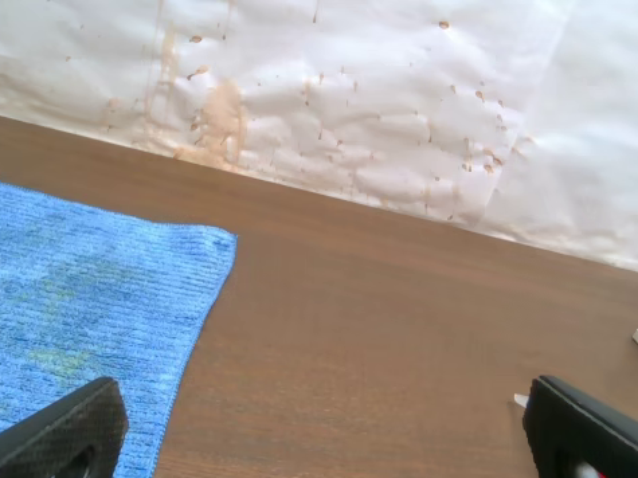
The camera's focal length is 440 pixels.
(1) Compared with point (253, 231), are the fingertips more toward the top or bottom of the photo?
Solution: Bottom.
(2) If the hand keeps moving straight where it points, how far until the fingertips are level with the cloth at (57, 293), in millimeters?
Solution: 200 millimeters.
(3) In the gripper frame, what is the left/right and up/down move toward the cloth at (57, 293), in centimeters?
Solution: Left by 21.3 centimeters, then down by 11.1 centimeters.
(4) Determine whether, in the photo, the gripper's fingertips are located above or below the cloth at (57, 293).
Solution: Below.
